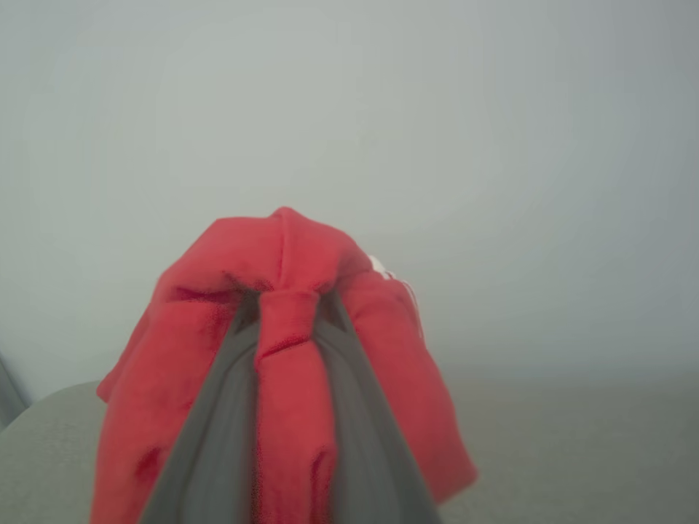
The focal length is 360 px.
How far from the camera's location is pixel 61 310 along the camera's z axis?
0.532 metres

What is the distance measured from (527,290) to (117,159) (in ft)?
1.983

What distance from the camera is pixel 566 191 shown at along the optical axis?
1.602 feet

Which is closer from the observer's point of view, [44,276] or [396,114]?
[396,114]

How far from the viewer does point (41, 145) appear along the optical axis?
0.422 metres

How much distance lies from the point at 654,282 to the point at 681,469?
0.300 meters

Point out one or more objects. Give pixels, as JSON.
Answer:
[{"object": "garment", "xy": [290, 364]}]

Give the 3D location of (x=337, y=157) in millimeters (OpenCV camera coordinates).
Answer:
(-16, -134, 453)

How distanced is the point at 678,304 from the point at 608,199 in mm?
226

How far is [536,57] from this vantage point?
1.377 feet

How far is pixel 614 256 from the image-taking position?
20.97 inches

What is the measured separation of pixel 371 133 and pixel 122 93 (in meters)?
0.317

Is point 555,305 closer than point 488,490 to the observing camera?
No

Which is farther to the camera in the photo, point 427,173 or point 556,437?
point 427,173

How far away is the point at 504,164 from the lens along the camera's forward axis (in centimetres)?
46.9

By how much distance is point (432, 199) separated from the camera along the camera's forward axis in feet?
1.581

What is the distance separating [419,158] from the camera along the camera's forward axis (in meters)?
0.459

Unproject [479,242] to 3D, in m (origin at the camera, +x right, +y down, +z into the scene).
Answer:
(0.177, -0.027, 0.511)
